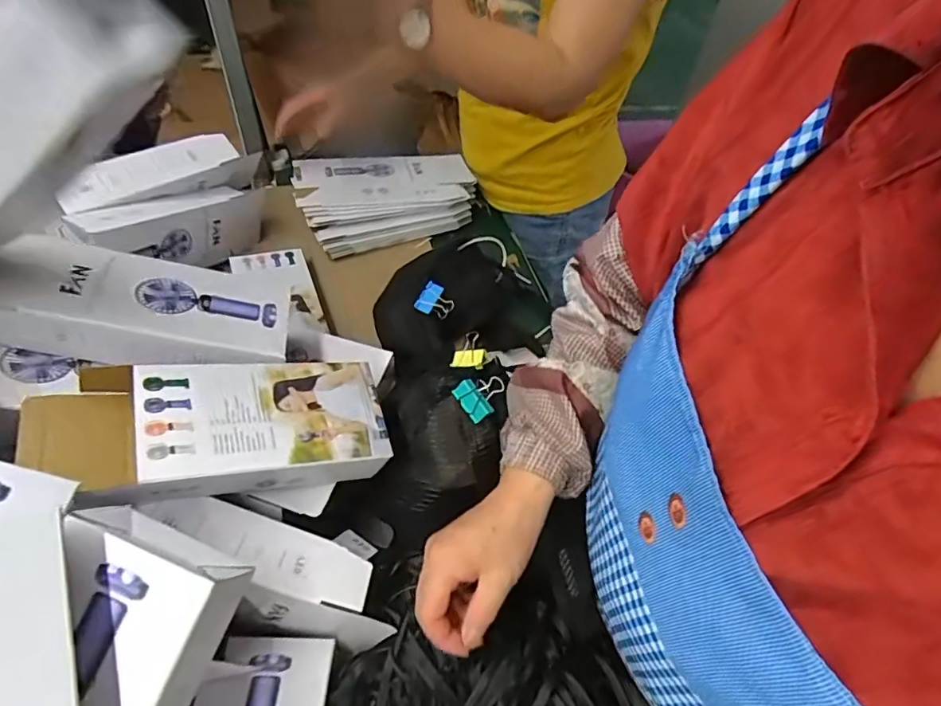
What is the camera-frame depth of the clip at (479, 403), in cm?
52.7
